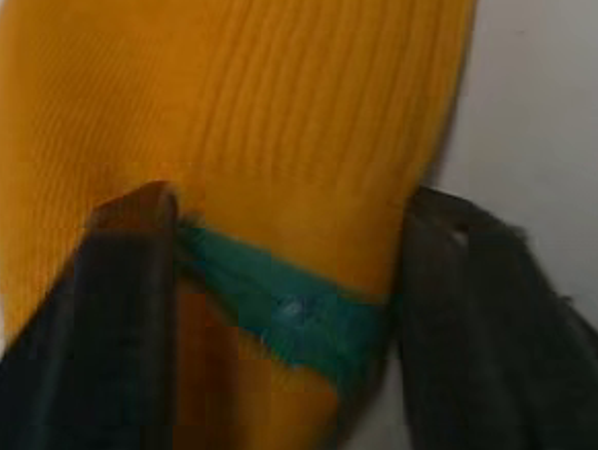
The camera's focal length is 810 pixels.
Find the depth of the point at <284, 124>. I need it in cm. 9.7cm
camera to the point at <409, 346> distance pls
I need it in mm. 88mm
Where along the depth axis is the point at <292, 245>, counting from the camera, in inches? 3.6in
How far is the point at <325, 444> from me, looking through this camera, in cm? 9.3cm
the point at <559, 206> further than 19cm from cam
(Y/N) N
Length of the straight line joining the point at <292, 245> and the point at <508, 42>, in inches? 1.5in
